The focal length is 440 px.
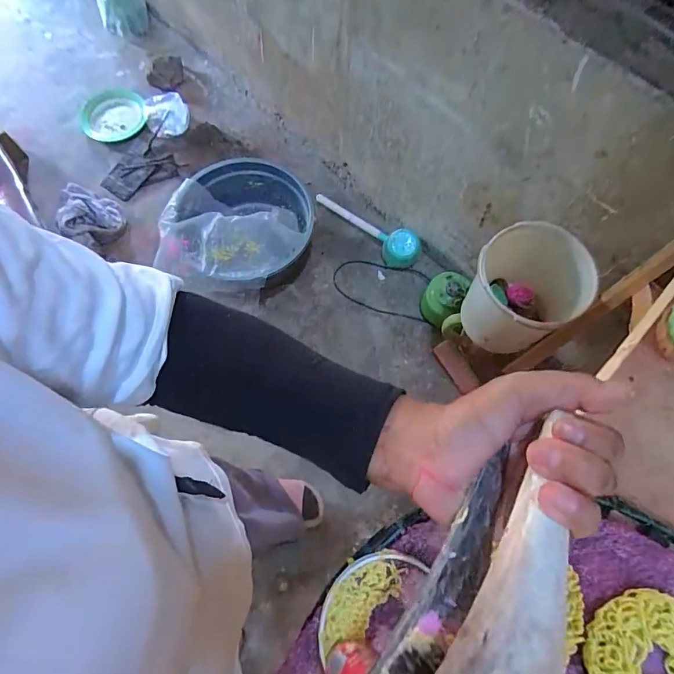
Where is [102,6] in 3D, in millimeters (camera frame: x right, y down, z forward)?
(-997, -1406, 1860)

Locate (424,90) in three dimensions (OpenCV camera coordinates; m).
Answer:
(0.211, -0.597, 1.059)

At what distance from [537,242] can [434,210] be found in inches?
16.02

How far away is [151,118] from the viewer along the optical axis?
1566 mm

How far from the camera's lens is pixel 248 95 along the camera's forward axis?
1691 mm

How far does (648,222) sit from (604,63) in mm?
317

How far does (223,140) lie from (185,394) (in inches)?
58.90

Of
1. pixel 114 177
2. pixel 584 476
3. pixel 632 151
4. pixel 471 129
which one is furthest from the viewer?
pixel 114 177

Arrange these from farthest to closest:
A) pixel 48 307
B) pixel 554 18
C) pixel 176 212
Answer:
pixel 176 212, pixel 554 18, pixel 48 307

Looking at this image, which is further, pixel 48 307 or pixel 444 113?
pixel 444 113

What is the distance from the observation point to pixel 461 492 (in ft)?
0.753

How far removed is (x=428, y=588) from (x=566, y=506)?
2.94 inches

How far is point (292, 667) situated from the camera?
265 mm

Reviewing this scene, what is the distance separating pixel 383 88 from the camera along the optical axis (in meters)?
1.155

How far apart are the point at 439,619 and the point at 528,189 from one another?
37.58 inches

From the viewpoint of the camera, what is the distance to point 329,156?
1.517 meters

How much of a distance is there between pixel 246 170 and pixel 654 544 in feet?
4.346

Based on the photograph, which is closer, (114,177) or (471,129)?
(471,129)

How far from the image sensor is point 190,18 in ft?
5.711

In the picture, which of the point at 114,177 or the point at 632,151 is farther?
the point at 114,177

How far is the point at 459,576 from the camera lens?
212mm

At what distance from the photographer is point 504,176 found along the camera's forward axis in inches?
38.43

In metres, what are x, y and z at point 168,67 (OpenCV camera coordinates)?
(-0.634, -1.014, 1.648)
